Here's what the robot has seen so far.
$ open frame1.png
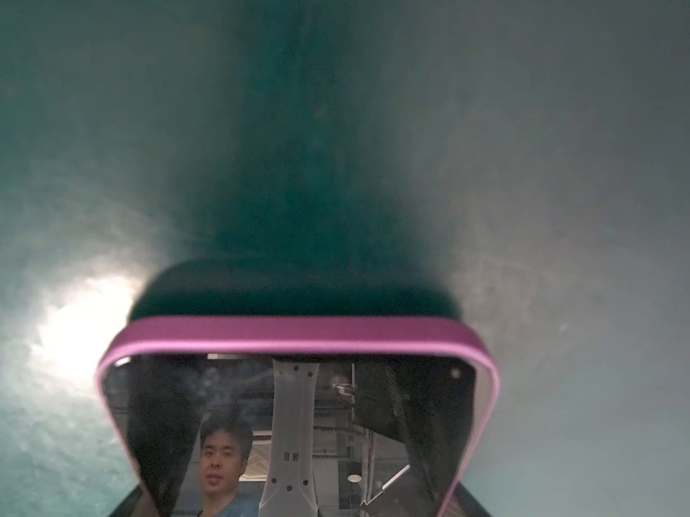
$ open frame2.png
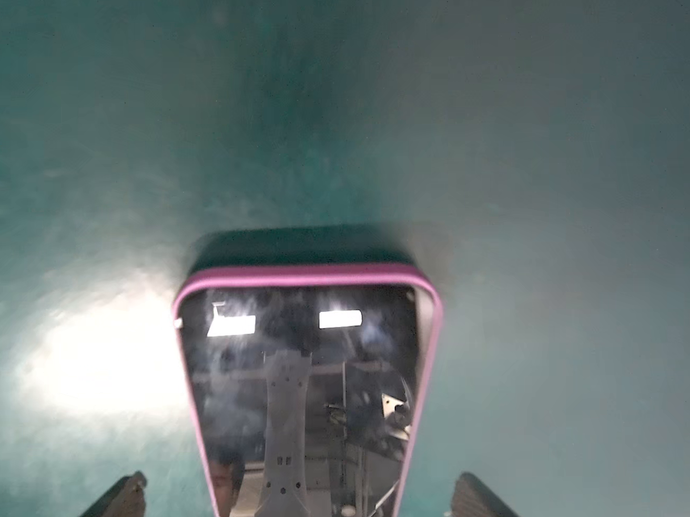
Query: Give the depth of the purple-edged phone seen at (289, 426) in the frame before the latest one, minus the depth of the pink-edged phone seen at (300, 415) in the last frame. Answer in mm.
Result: -43 millimetres
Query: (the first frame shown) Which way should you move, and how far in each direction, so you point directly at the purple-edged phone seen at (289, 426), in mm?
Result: left 1 millimetre; up 34 millimetres
